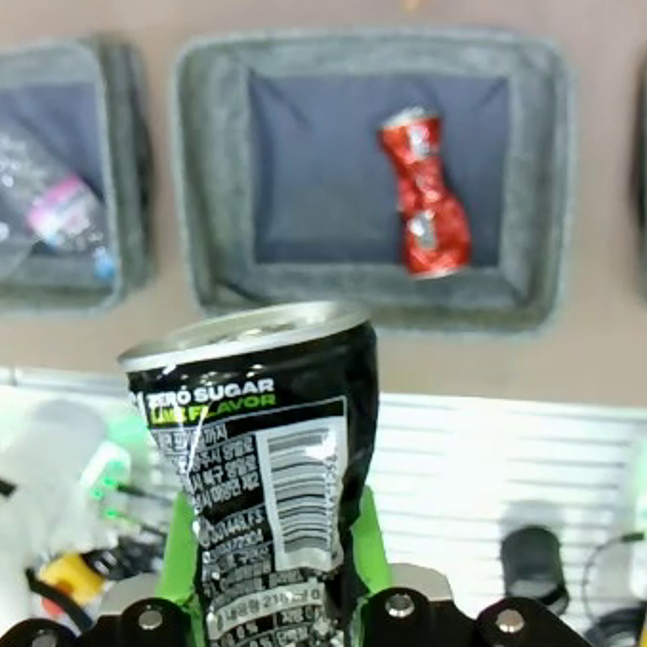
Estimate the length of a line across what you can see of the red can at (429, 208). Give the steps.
True span ≈ 12.8 cm
Edges: (409, 108), (443, 275)
Span in pixels = sqrt((443 - 409)^2 + (275 - 108)^2) = 170 px
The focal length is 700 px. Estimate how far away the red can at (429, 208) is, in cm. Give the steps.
Distance from the camera = focal length * true span / span in pixels = 700 * 12.8 / 170 = 52.7 cm
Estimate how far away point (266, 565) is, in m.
0.122
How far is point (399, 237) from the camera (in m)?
0.559
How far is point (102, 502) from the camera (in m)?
0.849
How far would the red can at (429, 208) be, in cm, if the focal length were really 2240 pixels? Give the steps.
Distance from the camera = focal length * true span / span in pixels = 2240 * 12.8 / 170 = 168.7 cm
